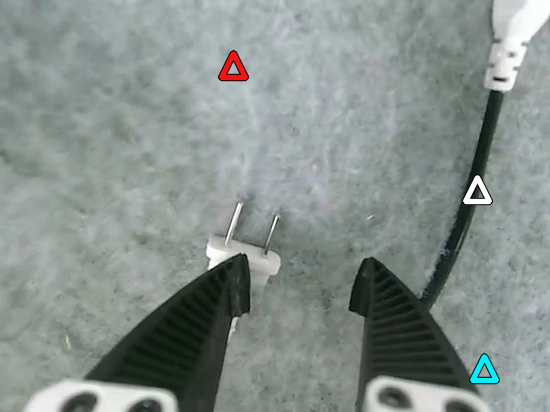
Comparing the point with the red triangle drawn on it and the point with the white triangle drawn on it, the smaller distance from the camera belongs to the point with the red triangle drawn on it.
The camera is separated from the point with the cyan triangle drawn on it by 0.177 meters.
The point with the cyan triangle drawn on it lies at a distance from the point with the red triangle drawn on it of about 0.169 meters.
